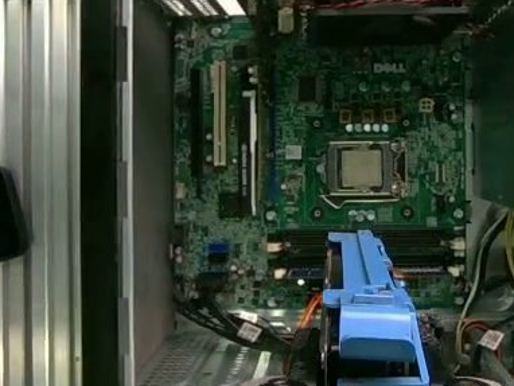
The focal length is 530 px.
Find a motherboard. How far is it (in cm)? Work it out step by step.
Location: (323, 116)
Endpoints: (174, 145), (466, 145)
Span in the image = 466 - 174 = 292 px
Real span ≈ 24.5 cm
Depth = focal length · real span / span in the image = 530 · 24.5 / 292 = 44.5 cm
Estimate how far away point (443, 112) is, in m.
0.45
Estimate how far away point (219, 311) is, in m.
0.38
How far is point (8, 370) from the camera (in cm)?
46.2
